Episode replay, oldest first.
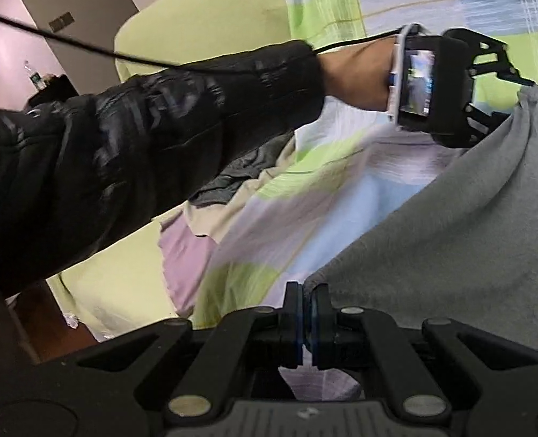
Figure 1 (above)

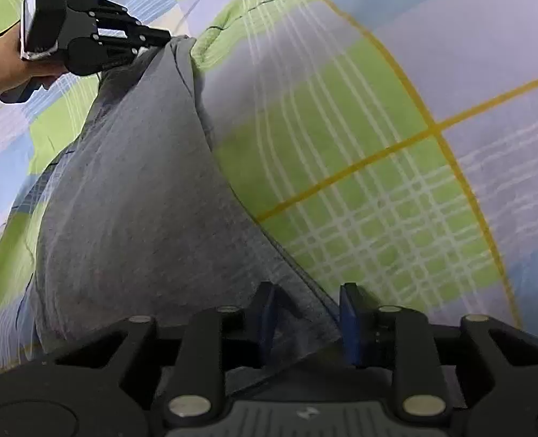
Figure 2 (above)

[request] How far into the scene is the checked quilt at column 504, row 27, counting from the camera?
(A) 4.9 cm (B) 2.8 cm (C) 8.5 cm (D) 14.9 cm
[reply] D
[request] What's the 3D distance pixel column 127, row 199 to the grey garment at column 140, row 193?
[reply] 1.3 cm
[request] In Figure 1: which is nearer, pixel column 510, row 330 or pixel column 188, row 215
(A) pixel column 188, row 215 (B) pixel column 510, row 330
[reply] B
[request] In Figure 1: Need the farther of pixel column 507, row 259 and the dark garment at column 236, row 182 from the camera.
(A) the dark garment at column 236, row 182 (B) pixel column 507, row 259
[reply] A
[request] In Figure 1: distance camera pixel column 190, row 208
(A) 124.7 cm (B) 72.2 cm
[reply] B
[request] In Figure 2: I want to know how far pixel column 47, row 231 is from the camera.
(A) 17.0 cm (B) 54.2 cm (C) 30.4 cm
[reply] C
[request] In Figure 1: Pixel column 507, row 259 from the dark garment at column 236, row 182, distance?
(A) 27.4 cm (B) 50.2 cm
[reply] B
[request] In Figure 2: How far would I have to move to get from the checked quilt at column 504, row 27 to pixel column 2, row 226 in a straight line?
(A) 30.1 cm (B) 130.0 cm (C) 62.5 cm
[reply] C
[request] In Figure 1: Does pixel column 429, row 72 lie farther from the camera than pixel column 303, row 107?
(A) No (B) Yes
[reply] A
